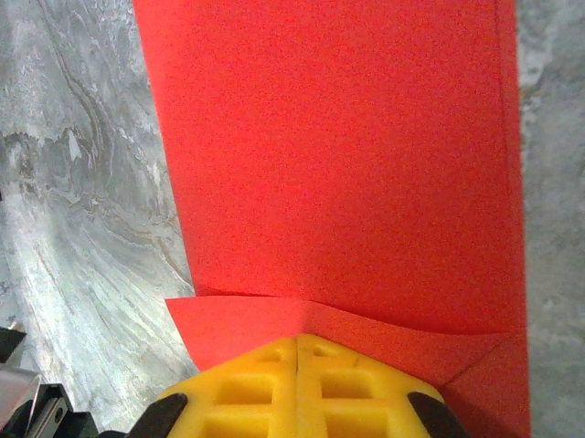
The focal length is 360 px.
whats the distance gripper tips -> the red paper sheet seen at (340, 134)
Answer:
57 millimeters.
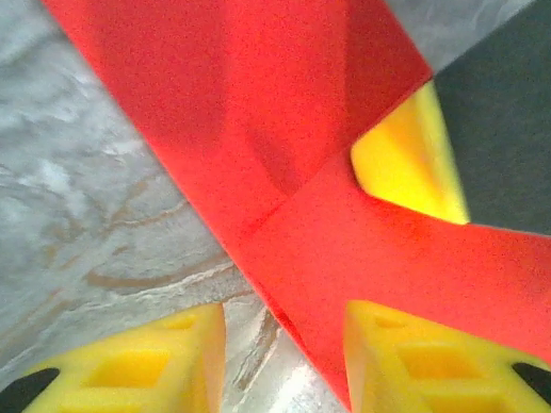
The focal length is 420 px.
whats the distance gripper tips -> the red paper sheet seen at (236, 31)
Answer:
86 millimeters.
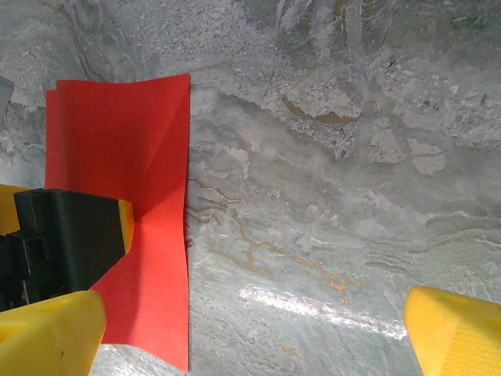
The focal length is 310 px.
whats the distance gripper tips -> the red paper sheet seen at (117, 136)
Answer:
184 millimeters.
